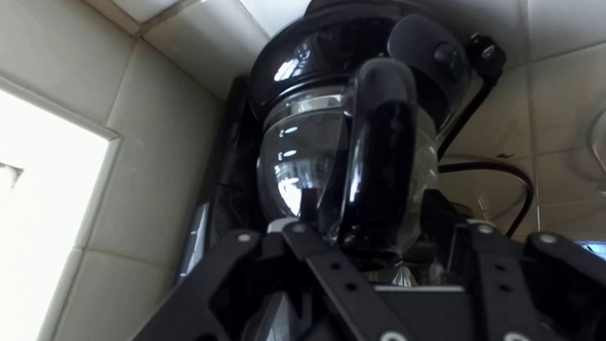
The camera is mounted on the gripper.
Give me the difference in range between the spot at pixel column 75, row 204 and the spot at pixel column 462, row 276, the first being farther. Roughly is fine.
around 10 centimeters
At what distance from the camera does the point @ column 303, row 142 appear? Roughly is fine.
around 19 centimeters
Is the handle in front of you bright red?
No, it's black.
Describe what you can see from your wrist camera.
A glossy black appliance with a rounded clear container and a thick black handle stands against pale tiles, with a black cord beside it. My dark gripper parts, held together with visible screws, are in the foreground. A very bright white area is at the left edge.
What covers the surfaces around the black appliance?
Pale, off-white tiles
